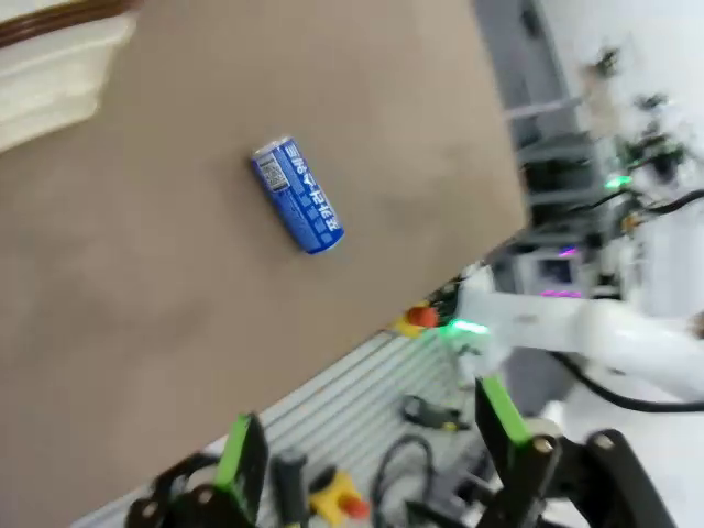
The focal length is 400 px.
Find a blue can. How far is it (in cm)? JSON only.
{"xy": [279, 164], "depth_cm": 42.6}
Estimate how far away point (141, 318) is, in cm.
35.9
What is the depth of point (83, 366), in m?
0.315
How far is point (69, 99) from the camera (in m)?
0.233
